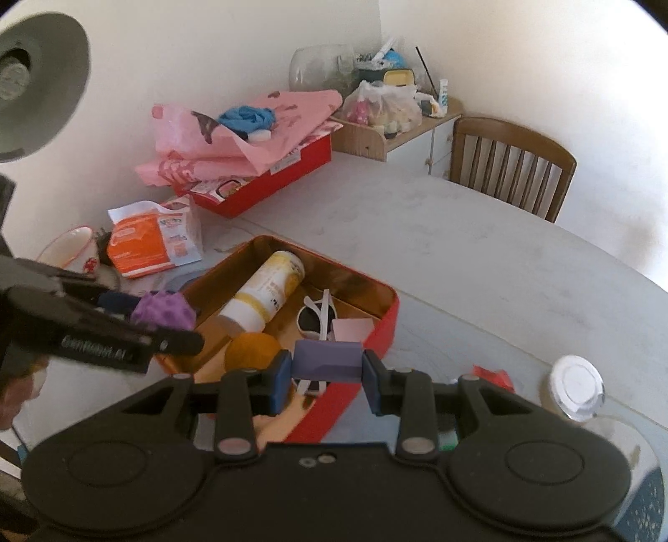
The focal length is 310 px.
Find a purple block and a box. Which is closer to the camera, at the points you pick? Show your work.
Purple block: pixel (316, 360), depth: about 14.3 cm
Box: pixel (360, 296), depth: about 32.0 cm
Depths: 14.3 < 32.0
Answer: purple block
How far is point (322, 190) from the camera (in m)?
0.550
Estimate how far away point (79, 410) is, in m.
0.255
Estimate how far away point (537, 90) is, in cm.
71.2
